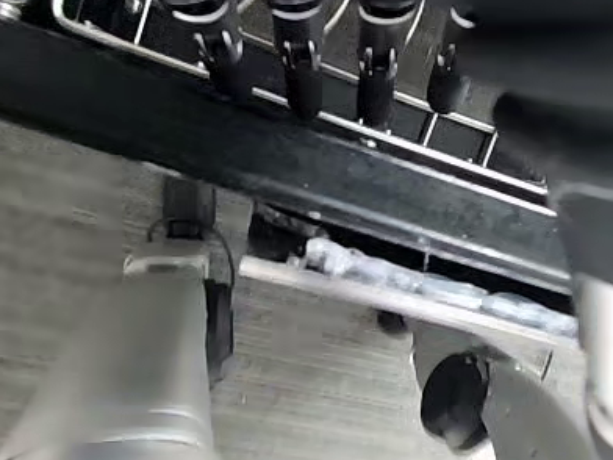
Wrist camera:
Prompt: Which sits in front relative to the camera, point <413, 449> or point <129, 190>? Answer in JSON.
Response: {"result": "point <129, 190>"}

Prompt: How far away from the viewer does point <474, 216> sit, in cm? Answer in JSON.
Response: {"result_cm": 17.2}

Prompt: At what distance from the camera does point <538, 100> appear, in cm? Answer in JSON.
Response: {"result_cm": 7.0}

